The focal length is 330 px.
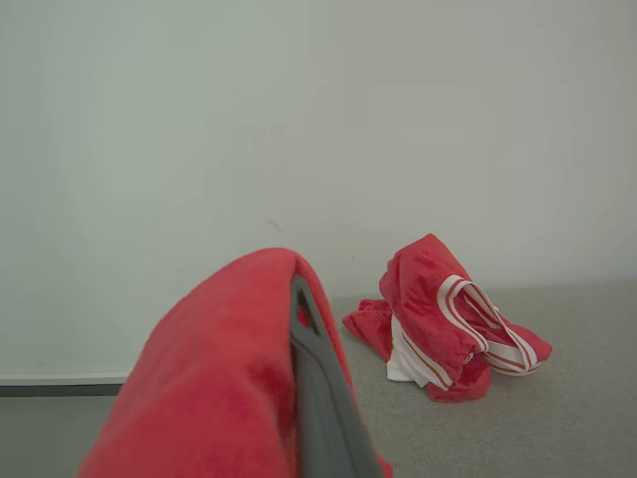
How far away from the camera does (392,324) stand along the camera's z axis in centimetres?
38.4

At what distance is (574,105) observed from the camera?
59.0 centimetres

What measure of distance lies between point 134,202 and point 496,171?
25.98 inches

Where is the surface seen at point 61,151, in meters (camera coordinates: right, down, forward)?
(-0.438, -0.151, 0.509)

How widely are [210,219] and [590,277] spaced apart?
2.696ft

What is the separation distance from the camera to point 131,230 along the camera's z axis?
57.4 cm

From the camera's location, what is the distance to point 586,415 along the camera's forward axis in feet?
0.967

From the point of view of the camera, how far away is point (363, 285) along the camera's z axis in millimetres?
682

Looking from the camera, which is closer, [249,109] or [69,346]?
[249,109]

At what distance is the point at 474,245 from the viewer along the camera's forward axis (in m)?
0.676

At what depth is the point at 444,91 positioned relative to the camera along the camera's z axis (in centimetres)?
55.9

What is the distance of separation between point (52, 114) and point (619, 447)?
2.681ft

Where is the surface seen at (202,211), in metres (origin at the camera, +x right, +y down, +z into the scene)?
(-0.218, -0.052, 0.580)

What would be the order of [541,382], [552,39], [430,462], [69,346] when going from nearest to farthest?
[430,462] < [541,382] < [552,39] < [69,346]

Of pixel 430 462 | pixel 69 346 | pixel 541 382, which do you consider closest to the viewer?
pixel 430 462

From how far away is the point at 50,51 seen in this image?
1.503 feet

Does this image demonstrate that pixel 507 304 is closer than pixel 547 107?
Yes

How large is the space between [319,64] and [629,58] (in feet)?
1.698

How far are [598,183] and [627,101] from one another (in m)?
0.143

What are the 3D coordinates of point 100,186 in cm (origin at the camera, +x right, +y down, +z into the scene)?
(-38.8, -9.5, 53.8)

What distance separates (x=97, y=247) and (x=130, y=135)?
22.7cm

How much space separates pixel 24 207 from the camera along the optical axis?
1.744 feet

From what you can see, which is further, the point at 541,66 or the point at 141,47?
the point at 541,66
